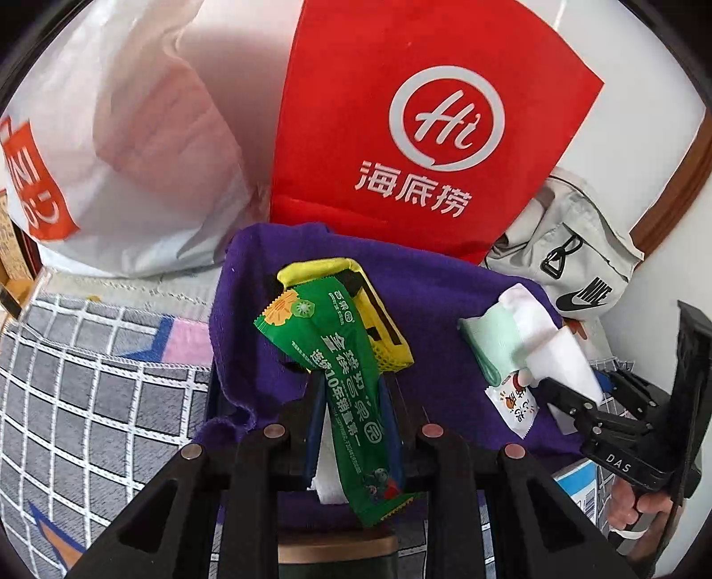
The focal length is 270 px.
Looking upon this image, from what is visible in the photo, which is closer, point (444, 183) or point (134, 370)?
point (134, 370)

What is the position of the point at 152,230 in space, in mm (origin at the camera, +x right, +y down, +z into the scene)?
(-137, -43, 145)

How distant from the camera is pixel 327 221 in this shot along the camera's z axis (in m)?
0.23

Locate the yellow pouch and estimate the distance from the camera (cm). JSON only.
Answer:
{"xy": [378, 325], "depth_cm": 18.3}

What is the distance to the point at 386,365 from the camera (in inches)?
6.40

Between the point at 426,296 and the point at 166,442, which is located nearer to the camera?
the point at 166,442

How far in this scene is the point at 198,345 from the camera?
172mm

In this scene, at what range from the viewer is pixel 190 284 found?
7.76 inches

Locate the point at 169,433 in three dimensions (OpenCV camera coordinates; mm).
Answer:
(-121, 91, 129)

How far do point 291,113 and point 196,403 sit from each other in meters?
0.20

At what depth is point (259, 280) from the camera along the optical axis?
0.648ft

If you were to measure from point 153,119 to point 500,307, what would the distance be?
1.024ft

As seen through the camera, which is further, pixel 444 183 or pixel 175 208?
pixel 444 183

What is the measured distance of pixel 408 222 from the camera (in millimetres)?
232

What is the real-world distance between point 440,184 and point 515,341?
157mm

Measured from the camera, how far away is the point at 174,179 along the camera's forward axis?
0.13 metres

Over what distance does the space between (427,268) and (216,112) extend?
22.1 centimetres

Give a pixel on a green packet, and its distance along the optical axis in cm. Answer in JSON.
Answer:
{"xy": [341, 369], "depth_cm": 11.8}

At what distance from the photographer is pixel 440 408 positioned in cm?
19.7
